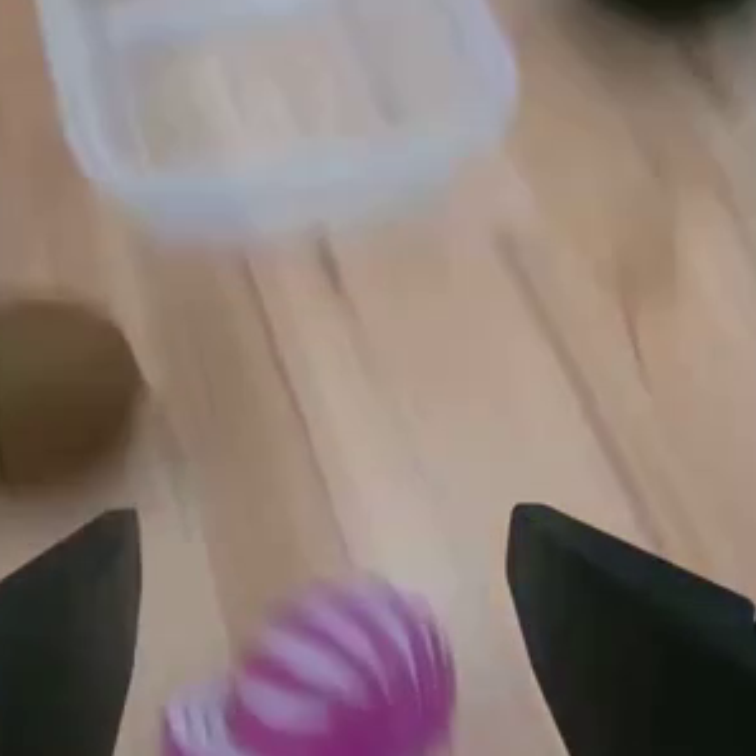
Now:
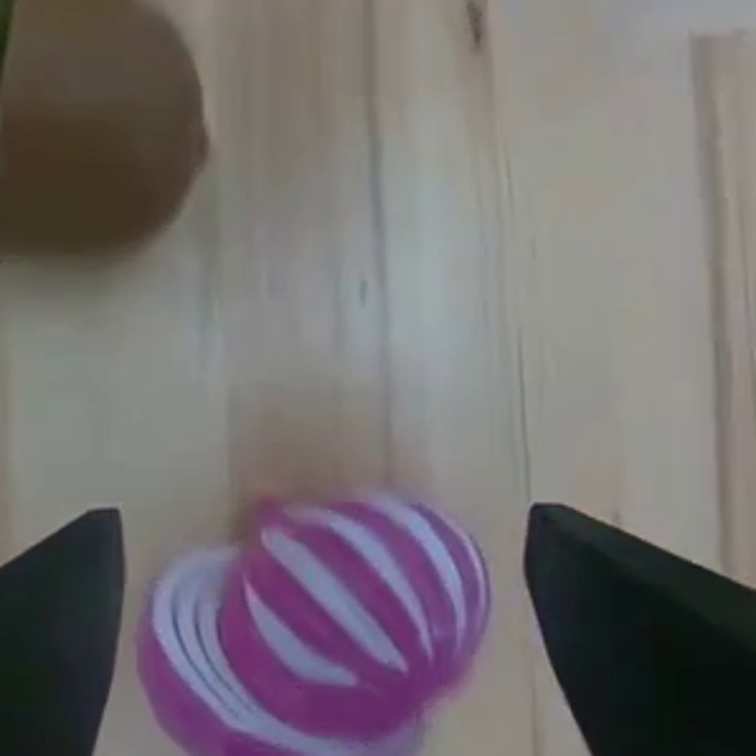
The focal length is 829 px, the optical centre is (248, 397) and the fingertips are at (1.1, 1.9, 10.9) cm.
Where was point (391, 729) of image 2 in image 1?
out of view
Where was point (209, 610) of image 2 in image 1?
[216, 711]
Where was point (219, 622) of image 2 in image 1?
[226, 716]
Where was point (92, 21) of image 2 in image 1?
[47, 325]
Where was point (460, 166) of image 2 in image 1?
[349, 362]
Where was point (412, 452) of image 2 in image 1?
[365, 560]
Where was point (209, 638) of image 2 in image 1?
[219, 729]
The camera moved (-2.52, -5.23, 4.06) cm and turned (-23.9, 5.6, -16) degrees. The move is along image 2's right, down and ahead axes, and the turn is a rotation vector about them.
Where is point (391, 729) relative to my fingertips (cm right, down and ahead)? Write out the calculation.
Match in image 1: out of view, so can't triangulate
Estimated depth ≈ 13.8 cm
Right of the camera = (x − centre x) × depth / focal length = (391 − 248) × 13.8 / 829 = 2.4 cm
Down from the camera = (y − centre y) × depth / focal length = (729 − 397) × 13.8 / 829 = 5.5 cm
Offset = (right, down, depth) − fingertips = (2.4, 5.5, 13.8) − (1.1, 1.9, 10.9) = (1.3, 3.6, 2.9) cm
Between the fingers? no
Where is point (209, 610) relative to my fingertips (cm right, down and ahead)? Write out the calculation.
Match in image 1: (216, 711)
Lens distortion: small
With the camera's turn undone = (216, 711) rotated by (23.9, -5.6, 16) degrees = (104, 326)
Disparity in y = 326 − 610 = -284 px
Pixels from centre = 326 − 397 = -71 px
Depth = (focal length × move down − pixels from centre × move ahead) / disparity = (829 × (-5.23) − (-71) × 4.06) / (-284) = (-4335.67 − (-288.26)) / (-284) = -4047.41 / (-284) = 14.3 cm
Right of the camera = (x − centre x) × depth / focal length = (209 − 248) × 14.3 / 829 = -0.7 cm
Down from the camera = (y − centre y) × depth / focal length = (610 − 397) × 14.3 / 829 = 3.7 cm
Offset = (right, down, depth) − fingertips = (-0.7, 3.7, 14.3) − (1.1, 1.9, 10.9) = (-1.8, 1.8, 3.4) cm
Between the fingers? no
